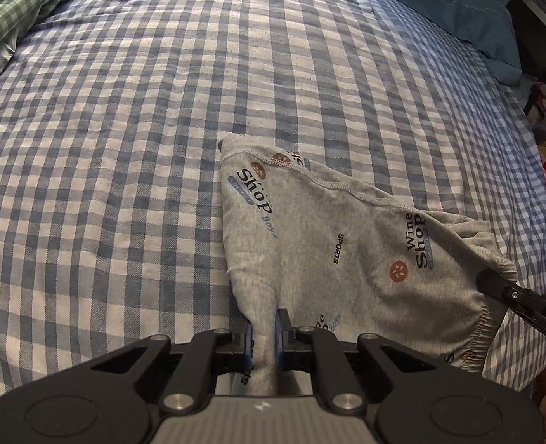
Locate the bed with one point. 105,173
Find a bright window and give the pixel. Not visible
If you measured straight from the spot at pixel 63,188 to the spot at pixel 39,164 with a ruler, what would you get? 51 mm
